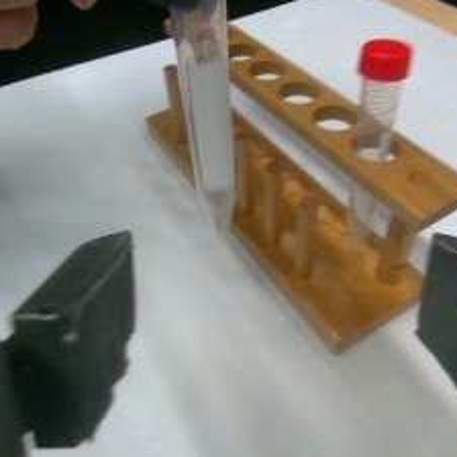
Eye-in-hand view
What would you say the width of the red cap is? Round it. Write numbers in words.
two centimetres
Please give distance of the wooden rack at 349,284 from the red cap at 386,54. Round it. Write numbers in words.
twelve centimetres
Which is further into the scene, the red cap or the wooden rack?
the wooden rack
